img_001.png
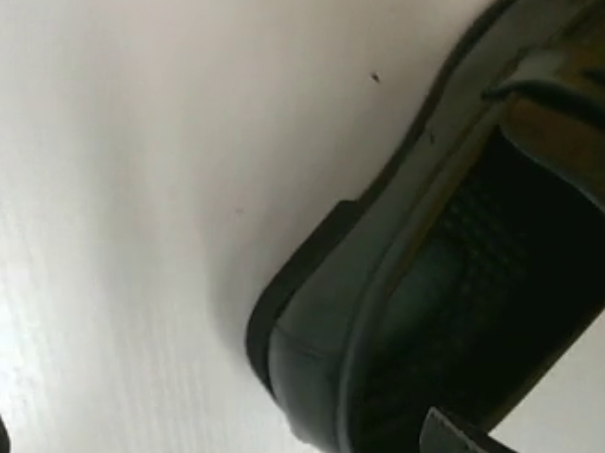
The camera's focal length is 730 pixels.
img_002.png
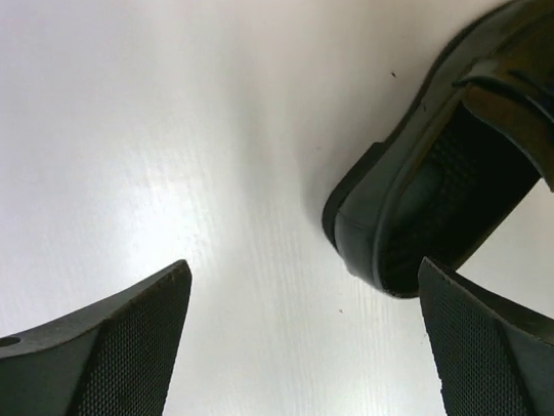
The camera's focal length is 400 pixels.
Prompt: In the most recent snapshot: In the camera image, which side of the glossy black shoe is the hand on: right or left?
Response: left

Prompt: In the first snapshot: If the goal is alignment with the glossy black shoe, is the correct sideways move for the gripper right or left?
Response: right

